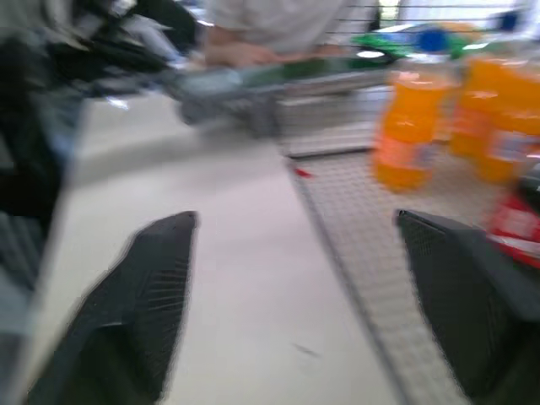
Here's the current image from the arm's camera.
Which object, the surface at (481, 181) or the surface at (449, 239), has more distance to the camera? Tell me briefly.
The surface at (481, 181) is the more distant one.

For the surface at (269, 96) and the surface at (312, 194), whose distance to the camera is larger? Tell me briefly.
The farther one is the surface at (269, 96).

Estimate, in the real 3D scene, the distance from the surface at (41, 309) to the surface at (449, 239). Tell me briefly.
I'd say 28.8 cm.

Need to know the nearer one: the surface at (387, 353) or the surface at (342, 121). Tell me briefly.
The surface at (387, 353).

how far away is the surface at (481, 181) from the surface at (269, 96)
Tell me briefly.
Best guess: 27.6 cm.

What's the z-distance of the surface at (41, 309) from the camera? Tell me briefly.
Depth: 25.2 cm.

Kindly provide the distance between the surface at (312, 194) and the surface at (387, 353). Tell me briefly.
About 18.3 cm.

